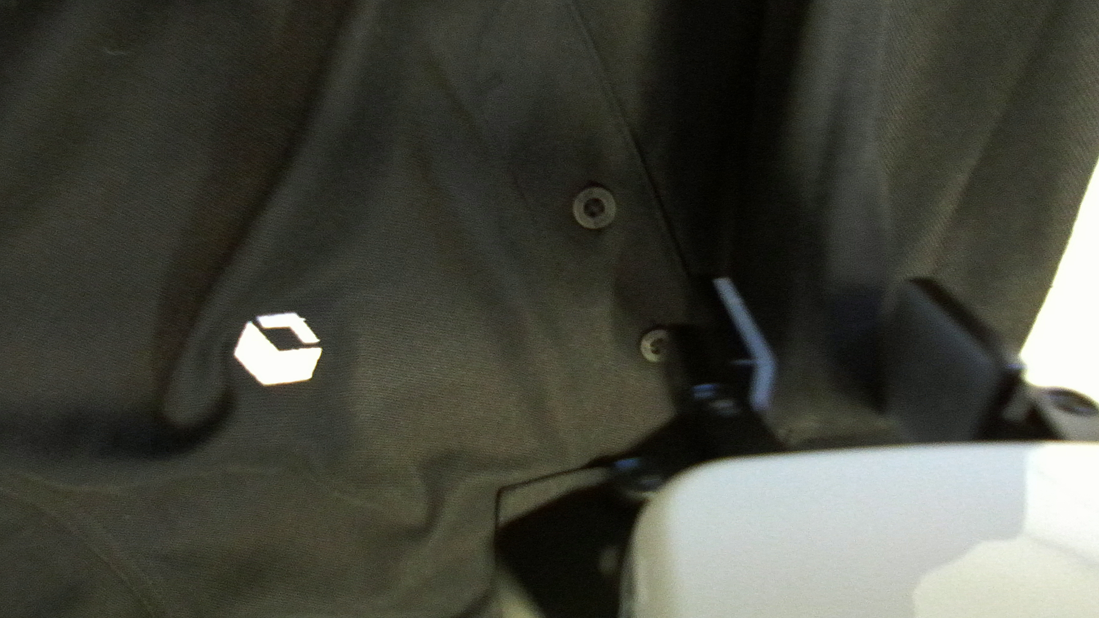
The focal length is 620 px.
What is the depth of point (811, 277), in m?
0.14
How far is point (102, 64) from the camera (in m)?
0.14
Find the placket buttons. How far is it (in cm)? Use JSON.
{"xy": [595, 208], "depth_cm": 17.1}
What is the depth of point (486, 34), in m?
0.15
